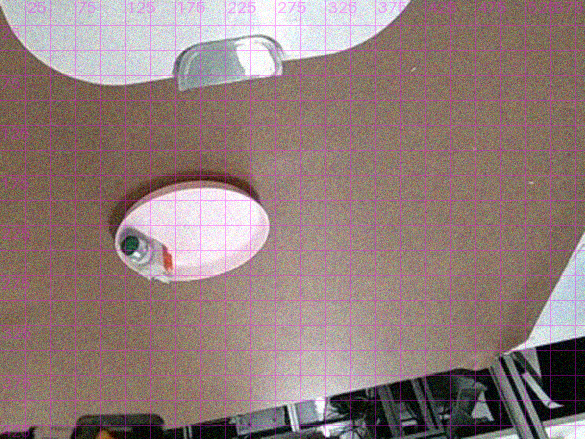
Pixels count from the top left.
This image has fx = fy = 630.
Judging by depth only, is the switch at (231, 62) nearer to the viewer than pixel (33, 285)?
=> yes
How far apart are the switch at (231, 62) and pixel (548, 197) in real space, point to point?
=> 0.620m
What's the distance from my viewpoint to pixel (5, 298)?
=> 0.782m
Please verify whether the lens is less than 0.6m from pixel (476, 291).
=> no
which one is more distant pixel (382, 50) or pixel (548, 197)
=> pixel (548, 197)
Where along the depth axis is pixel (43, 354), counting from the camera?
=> 0.923m
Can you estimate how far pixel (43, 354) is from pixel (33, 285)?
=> 0.202m
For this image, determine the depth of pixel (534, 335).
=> 1.290m
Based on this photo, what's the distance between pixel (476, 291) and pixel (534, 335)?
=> 0.310m
